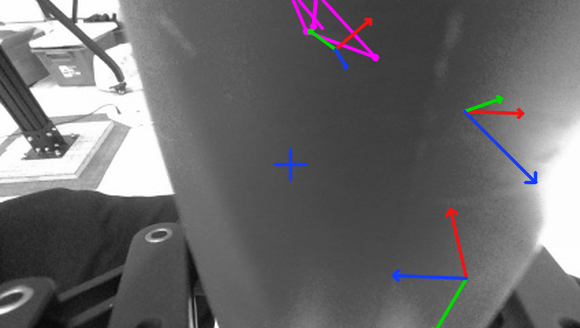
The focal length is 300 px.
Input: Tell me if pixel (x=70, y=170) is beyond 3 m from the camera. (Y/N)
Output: N
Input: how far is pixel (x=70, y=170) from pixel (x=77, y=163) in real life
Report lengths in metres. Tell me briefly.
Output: The direct distance between pixel (x=77, y=163) and pixel (x=70, y=170) works out to 0.07 m.
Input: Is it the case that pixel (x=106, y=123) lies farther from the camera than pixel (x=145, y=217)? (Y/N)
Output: Y
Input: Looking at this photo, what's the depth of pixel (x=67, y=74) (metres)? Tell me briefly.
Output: Measured from the camera, pixel (x=67, y=74) is 2.93 m away.
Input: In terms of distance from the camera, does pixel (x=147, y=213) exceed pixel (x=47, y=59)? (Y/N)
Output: N
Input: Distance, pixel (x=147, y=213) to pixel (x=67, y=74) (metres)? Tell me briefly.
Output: The direct distance between pixel (x=147, y=213) and pixel (x=67, y=74) works out to 3.41 m.
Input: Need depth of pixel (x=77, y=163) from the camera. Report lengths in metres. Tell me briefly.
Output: Looking through the camera, pixel (x=77, y=163) is about 1.95 m away.
